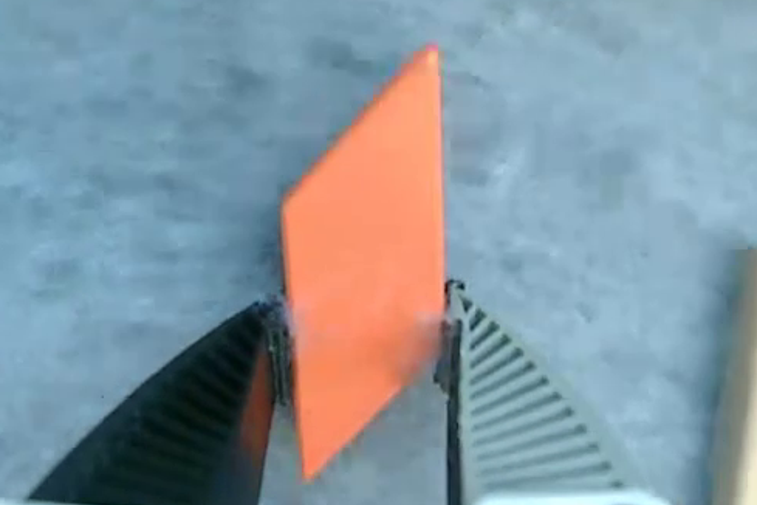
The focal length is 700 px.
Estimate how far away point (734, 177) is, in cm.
12.5
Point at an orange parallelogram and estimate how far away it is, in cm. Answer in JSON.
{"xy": [363, 219], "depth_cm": 11.1}
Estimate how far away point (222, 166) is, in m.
0.123
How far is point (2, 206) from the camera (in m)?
0.124
